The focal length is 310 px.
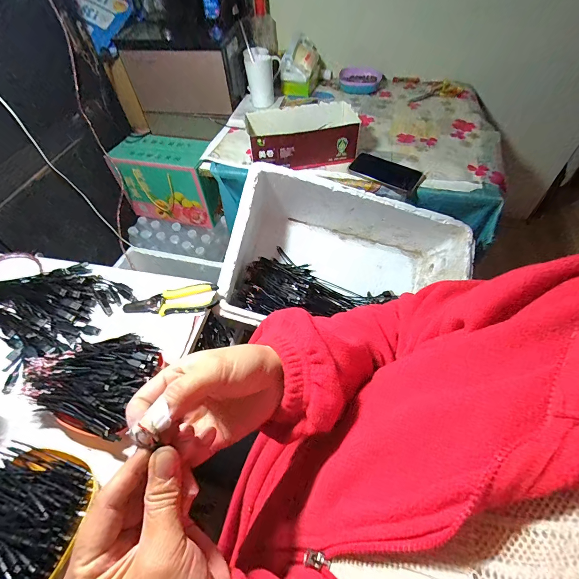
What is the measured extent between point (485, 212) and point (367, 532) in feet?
2.388

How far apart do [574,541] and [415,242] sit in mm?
744

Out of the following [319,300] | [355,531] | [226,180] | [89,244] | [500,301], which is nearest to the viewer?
[355,531]

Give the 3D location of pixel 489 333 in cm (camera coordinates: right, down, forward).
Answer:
(14.5, 3.2, 22.6)

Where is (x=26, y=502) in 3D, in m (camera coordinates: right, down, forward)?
(-0.291, 0.236, 0.346)

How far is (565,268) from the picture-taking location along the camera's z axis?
0.718 feet

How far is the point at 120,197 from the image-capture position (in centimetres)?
104.1

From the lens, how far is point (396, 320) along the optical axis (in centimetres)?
35.0

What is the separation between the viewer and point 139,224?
45.13 inches

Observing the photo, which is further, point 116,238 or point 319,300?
point 116,238

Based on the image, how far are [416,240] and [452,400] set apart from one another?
0.662m

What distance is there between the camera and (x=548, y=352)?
0.642ft

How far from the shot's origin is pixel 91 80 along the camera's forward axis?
883 mm

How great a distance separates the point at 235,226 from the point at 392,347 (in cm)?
44.0

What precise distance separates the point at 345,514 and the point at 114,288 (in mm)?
541

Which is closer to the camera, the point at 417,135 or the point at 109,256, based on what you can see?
the point at 417,135

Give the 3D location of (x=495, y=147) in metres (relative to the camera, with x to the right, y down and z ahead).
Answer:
(0.502, -0.347, 0.760)

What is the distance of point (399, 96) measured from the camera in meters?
0.972

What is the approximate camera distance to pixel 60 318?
545 millimetres

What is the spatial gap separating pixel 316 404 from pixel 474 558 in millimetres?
126

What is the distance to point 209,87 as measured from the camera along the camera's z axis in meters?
0.867

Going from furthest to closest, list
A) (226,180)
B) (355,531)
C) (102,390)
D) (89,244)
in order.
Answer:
1. (89,244)
2. (226,180)
3. (102,390)
4. (355,531)

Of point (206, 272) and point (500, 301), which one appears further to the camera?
point (206, 272)
